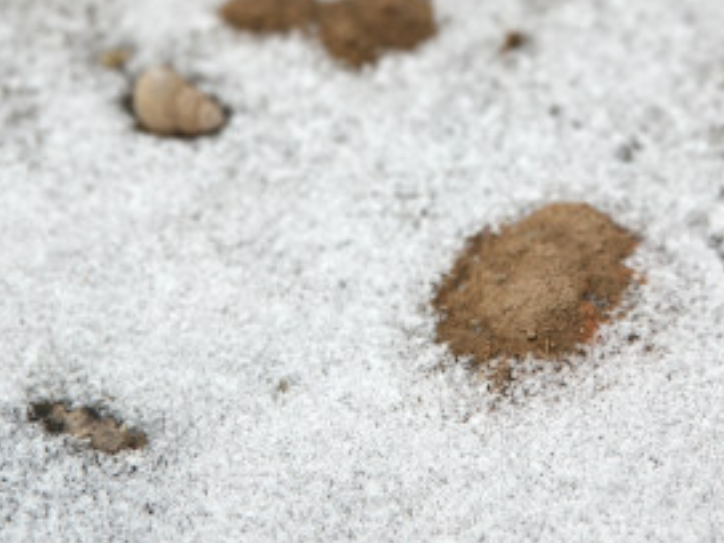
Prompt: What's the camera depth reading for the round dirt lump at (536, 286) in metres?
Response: 0.514 m

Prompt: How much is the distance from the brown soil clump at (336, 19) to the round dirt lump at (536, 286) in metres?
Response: 0.115 m

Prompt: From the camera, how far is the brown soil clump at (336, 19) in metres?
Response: 0.582 m

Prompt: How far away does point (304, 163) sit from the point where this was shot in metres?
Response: 0.551 m

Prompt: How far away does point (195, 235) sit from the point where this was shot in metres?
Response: 0.537 m

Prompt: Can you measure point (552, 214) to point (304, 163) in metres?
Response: 0.074 m

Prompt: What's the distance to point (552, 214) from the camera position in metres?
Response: 0.529 m

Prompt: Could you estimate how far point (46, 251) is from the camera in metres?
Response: 0.533 m

